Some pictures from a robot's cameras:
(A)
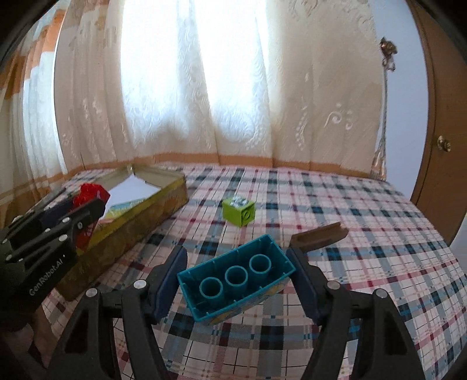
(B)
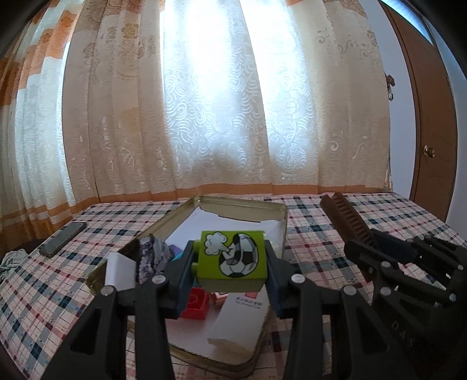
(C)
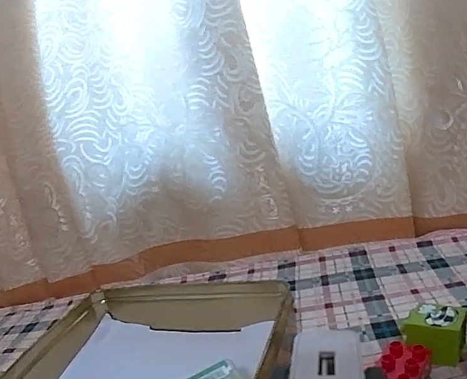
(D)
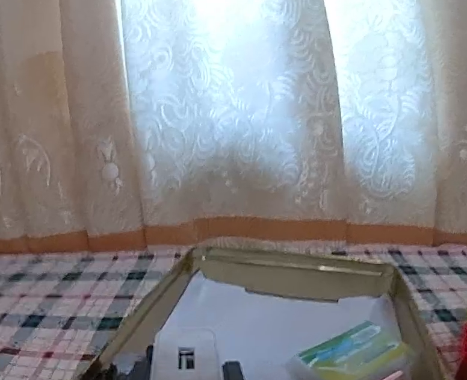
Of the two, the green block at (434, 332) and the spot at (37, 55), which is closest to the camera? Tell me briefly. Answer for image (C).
That would be the green block at (434, 332).

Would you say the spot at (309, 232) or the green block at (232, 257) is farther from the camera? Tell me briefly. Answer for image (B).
The spot at (309, 232) is deeper.

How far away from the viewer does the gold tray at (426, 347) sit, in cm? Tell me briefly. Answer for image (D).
Looks like 20 cm.

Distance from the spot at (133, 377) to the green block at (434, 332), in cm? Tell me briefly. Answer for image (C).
It comes to 23 cm.

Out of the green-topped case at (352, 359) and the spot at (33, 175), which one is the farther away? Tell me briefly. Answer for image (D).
the spot at (33, 175)

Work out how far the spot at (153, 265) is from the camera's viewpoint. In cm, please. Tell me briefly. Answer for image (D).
Roughly 44 cm from the viewpoint.

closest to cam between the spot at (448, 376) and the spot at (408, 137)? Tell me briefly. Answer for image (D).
The spot at (448, 376), I think.

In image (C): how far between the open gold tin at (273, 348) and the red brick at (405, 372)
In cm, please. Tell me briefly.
I'd say 8 cm.

